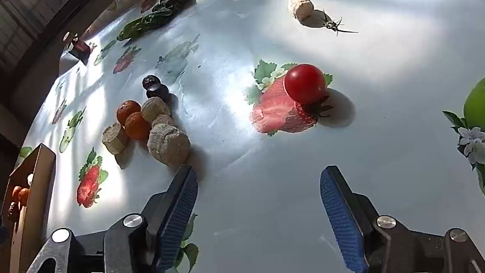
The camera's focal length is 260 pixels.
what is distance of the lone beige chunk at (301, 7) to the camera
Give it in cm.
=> The lone beige chunk at (301, 7) sits about 25.0 centimeters away.
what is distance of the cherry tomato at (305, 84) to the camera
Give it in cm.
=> The cherry tomato at (305, 84) sits about 18.0 centimeters away.
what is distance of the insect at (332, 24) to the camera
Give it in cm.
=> The insect at (332, 24) sits about 23.8 centimeters away.
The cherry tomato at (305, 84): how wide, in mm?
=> I'd say 33 millimeters.
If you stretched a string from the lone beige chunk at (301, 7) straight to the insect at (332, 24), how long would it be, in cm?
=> Looks like 3.8 centimeters.
